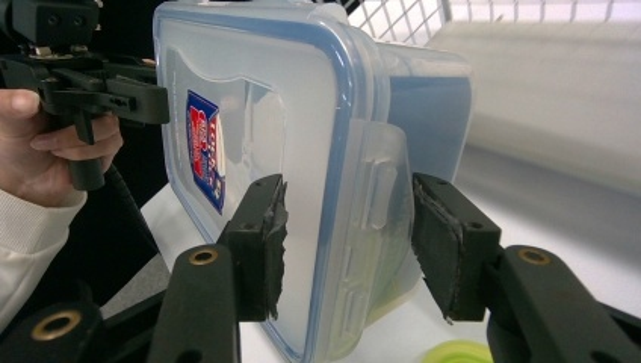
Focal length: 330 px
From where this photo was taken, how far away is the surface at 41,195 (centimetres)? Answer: 27.8 centimetres.
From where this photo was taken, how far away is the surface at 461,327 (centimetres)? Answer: 20.3 centimetres.
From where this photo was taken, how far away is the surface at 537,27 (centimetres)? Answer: 31.1 centimetres.
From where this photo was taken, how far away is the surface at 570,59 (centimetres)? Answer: 27.2 centimetres.
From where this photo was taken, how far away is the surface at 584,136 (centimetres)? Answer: 22.8 centimetres.
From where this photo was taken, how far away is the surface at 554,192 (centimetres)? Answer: 22.7 centimetres.
